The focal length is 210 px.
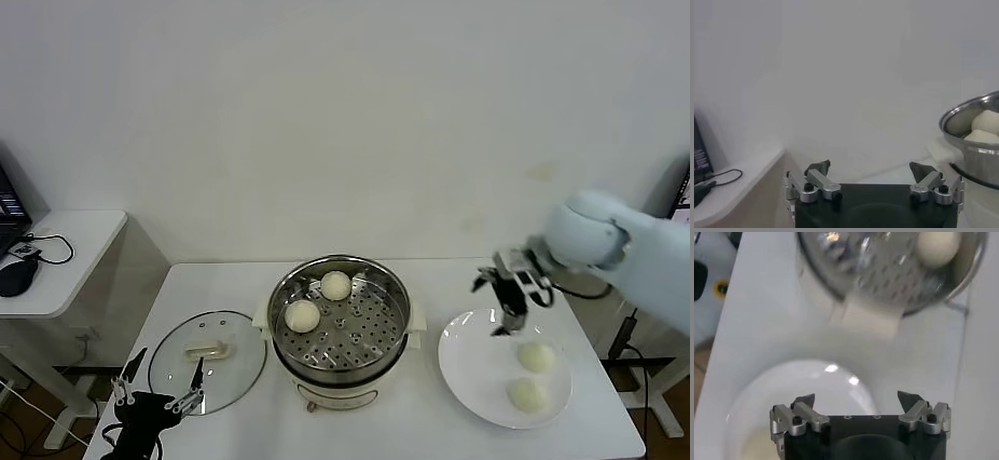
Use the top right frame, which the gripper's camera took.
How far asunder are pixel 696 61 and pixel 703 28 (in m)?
0.11

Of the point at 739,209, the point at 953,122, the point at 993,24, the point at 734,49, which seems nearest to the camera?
the point at 953,122

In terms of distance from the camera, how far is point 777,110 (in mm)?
724

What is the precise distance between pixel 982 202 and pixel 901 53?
478 mm

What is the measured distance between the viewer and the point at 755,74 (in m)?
0.71

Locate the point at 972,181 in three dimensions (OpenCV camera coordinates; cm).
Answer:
(20.7, 11.1, 31.7)

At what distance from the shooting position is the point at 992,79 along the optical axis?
63.4 centimetres

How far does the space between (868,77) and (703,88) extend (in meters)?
0.57

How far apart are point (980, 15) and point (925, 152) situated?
1.564ft

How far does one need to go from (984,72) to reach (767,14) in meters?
0.73

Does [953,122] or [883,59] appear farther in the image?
[883,59]

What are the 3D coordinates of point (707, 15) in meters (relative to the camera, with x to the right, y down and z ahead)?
(-0.441, -0.313, 0.683)

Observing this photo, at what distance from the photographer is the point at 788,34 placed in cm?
67.2

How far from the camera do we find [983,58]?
24.65 inches

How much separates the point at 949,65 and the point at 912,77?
12.5 cm

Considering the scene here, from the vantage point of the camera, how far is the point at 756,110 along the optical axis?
73.1cm

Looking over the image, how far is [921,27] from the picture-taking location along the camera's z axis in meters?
0.63

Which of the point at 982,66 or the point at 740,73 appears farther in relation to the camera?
the point at 740,73

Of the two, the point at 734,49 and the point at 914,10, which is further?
the point at 734,49

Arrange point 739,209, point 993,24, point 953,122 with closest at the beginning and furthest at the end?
point 953,122
point 993,24
point 739,209

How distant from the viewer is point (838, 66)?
67.8cm

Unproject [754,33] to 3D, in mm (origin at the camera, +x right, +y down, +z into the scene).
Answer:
(-297, -259, 681)

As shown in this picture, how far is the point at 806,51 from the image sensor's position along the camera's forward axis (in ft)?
2.22
